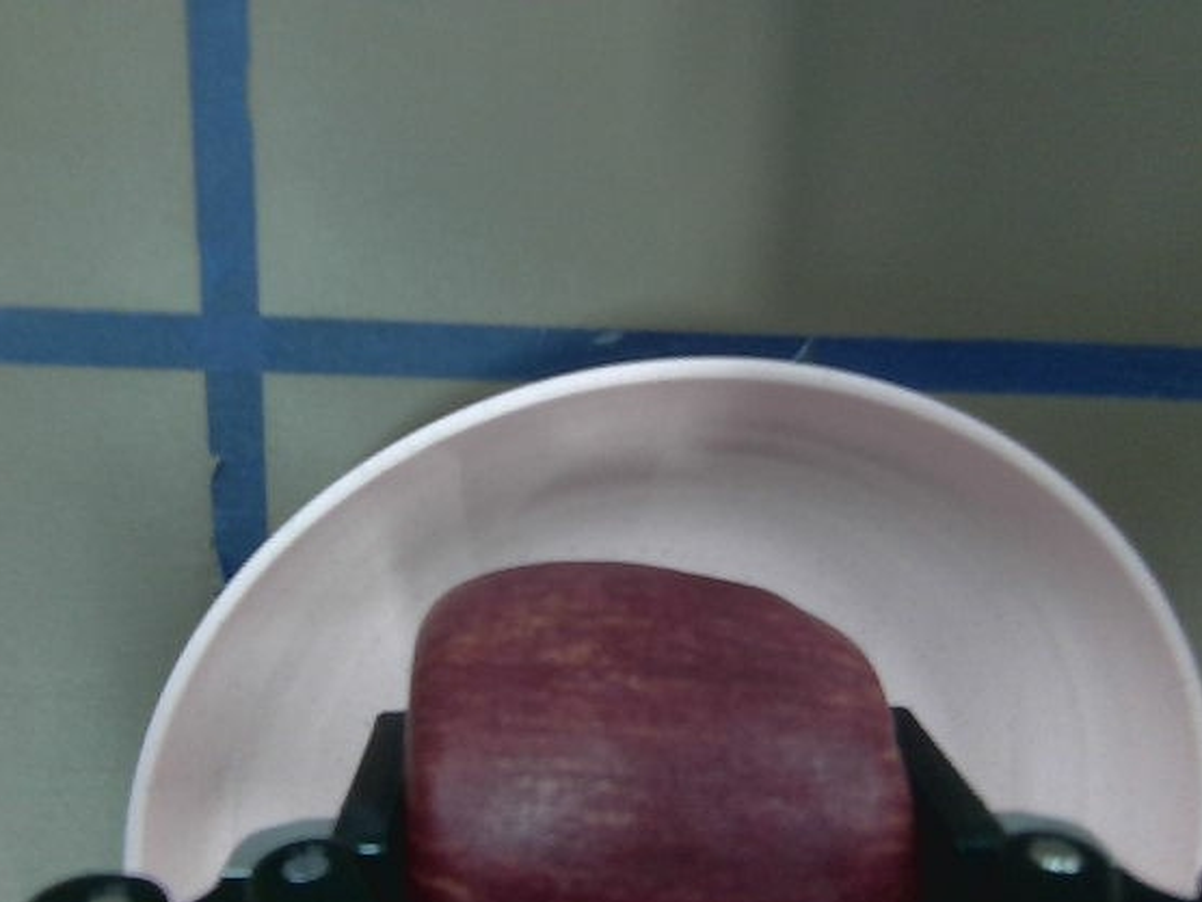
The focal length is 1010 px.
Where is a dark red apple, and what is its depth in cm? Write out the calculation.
Position in the image: (662, 816)
Opposite edges: (409, 800), (909, 800)
Size in pixels = 909 − 409 = 500 px
True size ≈ 6.1 cm
Distance from the camera = focal length × true size ÷ size in pixels = 1010 × 6.1 ÷ 500 = 12.3 cm
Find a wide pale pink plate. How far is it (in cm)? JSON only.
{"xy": [1008, 617], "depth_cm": 18.9}
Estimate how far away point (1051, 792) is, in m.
0.202
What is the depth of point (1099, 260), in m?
0.182
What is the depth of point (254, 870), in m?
0.104
